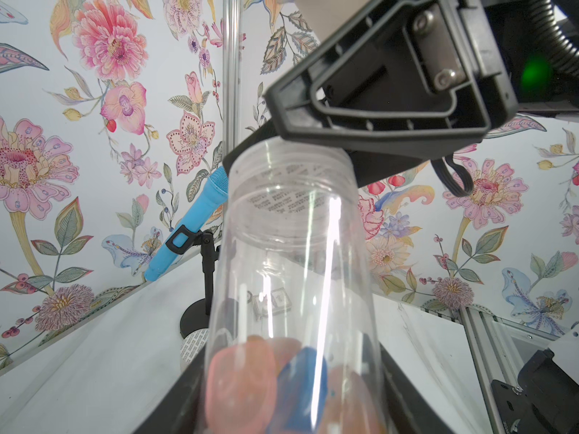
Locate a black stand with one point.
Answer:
(209, 270)

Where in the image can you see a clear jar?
[286,262]

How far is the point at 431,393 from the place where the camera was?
423 millimetres

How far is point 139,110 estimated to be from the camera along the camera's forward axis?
52.3cm

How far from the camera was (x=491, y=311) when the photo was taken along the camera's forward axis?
614 millimetres

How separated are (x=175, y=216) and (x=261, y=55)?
0.491 metres

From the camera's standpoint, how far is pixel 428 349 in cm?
50.2

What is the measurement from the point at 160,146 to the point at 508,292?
0.907 metres

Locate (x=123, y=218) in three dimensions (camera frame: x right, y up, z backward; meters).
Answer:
(-0.366, -0.003, -0.542)

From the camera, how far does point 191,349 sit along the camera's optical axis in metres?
0.315

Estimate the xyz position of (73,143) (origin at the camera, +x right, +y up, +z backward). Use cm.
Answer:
(-38.1, 12.3, -43.1)

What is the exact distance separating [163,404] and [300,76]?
92 millimetres

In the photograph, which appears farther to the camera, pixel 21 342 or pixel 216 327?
pixel 21 342

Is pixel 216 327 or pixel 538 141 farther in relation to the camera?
pixel 538 141

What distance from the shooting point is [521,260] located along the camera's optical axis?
558mm

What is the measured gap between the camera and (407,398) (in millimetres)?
65

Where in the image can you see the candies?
(242,375)

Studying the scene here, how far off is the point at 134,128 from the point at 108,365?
0.425 metres

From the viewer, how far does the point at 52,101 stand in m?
0.394

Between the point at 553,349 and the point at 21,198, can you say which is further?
the point at 21,198
